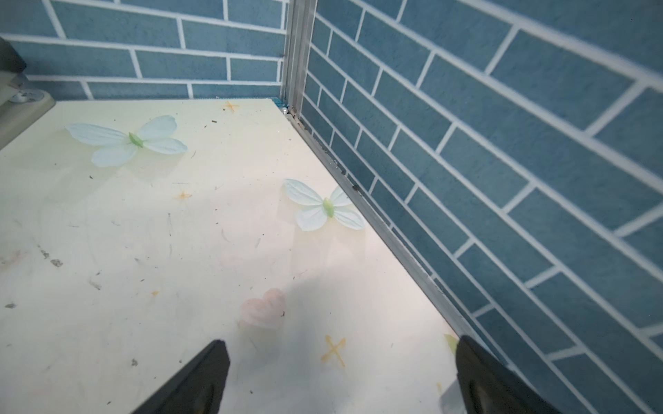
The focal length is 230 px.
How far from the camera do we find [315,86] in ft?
1.470

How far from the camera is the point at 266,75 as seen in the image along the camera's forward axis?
1.331ft

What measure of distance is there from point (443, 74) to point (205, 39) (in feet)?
1.074

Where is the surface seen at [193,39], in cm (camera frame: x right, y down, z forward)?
(-19.9, -23.0, 32.7)

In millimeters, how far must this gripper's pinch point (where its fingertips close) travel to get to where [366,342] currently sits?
132

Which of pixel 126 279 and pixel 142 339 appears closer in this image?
pixel 142 339

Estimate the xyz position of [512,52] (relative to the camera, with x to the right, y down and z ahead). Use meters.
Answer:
(0.158, -0.134, 0.207)

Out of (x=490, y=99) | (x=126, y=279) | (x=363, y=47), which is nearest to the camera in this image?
(x=126, y=279)

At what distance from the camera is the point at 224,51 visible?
35.5cm

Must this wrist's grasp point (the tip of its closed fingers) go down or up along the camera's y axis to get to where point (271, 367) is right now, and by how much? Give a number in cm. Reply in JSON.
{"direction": "down", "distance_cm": 5.9}

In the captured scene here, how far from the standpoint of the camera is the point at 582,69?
0.574 feet

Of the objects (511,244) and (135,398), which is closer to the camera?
(135,398)

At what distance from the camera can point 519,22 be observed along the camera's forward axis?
0.199 meters

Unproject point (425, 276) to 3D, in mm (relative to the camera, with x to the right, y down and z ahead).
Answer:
(110, 70, 281)

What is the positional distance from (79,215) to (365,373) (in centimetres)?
28.6

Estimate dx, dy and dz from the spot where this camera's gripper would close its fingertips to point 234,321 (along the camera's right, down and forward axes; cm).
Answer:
(-8.3, 3.1, 9.7)

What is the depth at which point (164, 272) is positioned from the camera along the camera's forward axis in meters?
0.201

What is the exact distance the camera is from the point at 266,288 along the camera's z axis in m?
0.216

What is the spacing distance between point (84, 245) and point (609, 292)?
0.434m

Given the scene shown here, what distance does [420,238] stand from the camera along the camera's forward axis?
333mm

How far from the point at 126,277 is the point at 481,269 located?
0.350 metres

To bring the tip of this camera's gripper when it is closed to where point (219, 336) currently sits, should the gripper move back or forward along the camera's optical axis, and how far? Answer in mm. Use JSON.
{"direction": "forward", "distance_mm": 87}

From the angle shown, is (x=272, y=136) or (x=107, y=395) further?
(x=272, y=136)

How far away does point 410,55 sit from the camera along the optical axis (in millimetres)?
287

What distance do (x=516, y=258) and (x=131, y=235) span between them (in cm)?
37.3

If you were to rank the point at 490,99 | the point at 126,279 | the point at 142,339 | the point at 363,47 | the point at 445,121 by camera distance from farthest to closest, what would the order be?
the point at 363,47 > the point at 445,121 > the point at 490,99 > the point at 126,279 > the point at 142,339

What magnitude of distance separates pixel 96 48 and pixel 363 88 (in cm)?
34.8
